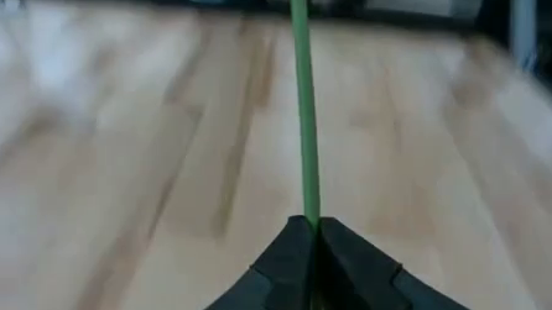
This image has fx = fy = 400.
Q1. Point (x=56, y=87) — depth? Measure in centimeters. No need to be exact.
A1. Approximately 38 cm.

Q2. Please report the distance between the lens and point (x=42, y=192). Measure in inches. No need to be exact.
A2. Depth: 10 in.

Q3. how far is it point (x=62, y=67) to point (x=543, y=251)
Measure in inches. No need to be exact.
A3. About 18 in apart.

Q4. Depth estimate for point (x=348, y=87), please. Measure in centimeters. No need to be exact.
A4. It's about 42 cm away.

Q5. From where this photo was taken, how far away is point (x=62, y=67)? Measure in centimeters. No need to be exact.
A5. I'd say 41 cm.

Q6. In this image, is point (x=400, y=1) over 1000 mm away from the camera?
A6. no

